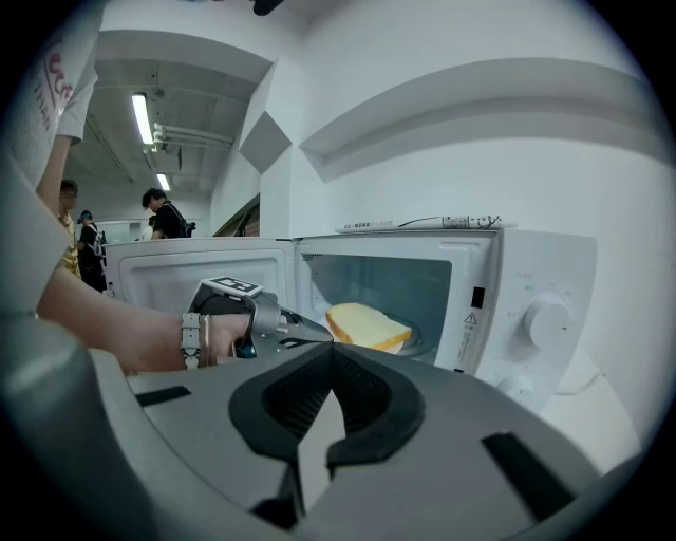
Comparing how far the spot at pixel (211, 360) and the spot at pixel (450, 156) are from the camera, the nearer is the spot at pixel (211, 360).
In this image, the depth of the spot at pixel (348, 181) is roughly 0.667 m.
Of the two, the spot at pixel (324, 209) and the spot at pixel (469, 183), the farther is the spot at pixel (324, 209).
The camera is separated from the spot at pixel (304, 255) by 0.352 m.
The spot at pixel (382, 193) is at a depth of 0.559 m.
